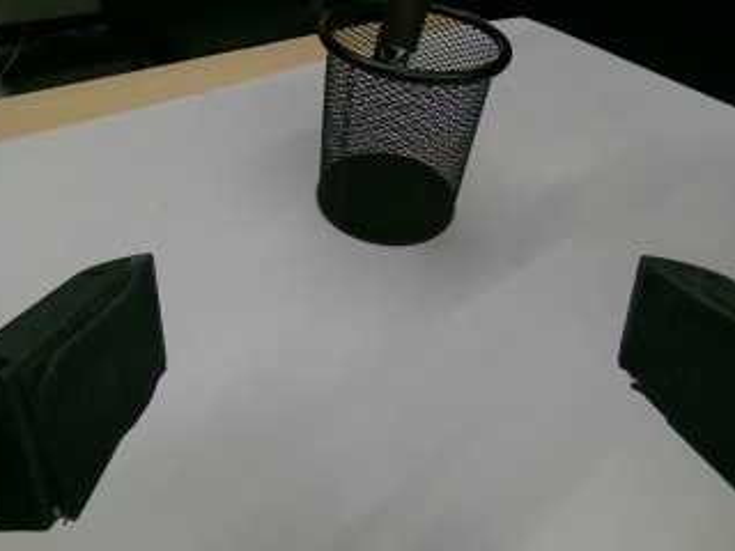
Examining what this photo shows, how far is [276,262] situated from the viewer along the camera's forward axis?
25.8 centimetres

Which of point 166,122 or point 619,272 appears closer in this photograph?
point 619,272

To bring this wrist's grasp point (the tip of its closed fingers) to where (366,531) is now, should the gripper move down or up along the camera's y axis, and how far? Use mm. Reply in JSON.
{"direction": "down", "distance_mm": 87}

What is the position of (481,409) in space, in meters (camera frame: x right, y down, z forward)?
(0.048, 0.057, 0.212)

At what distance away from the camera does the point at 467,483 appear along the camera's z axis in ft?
0.620

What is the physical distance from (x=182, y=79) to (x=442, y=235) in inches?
11.01

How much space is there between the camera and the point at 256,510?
6.83 inches

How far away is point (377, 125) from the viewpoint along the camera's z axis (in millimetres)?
228

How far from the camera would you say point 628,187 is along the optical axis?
1.133ft

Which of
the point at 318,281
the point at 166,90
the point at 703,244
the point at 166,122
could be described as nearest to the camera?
the point at 318,281

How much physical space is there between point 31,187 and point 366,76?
20.4cm

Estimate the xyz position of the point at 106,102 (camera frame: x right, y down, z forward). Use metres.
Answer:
(-0.202, -0.134, 0.382)

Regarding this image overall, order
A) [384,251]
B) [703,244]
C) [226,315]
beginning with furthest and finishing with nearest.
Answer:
1. [703,244]
2. [384,251]
3. [226,315]

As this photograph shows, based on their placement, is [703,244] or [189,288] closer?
[189,288]

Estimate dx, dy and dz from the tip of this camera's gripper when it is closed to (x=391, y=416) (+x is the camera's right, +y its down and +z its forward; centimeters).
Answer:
(0.2, 5.6, 9.3)

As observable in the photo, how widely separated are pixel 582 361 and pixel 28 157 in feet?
1.087

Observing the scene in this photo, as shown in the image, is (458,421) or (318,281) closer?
(458,421)

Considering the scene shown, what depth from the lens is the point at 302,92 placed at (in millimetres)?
385

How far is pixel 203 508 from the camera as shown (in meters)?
0.172

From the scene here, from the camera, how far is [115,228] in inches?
10.36

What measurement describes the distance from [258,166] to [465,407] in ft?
0.643

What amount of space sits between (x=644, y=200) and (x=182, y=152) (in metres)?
0.306

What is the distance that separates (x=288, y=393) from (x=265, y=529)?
0.053 meters

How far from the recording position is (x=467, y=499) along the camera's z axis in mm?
185

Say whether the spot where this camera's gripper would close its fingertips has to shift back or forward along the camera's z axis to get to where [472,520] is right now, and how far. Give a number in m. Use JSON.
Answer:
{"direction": "forward", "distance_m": 0.068}

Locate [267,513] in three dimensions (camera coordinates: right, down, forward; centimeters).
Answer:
(-3.5, 8.3, 17.3)

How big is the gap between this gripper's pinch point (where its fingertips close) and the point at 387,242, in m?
0.166
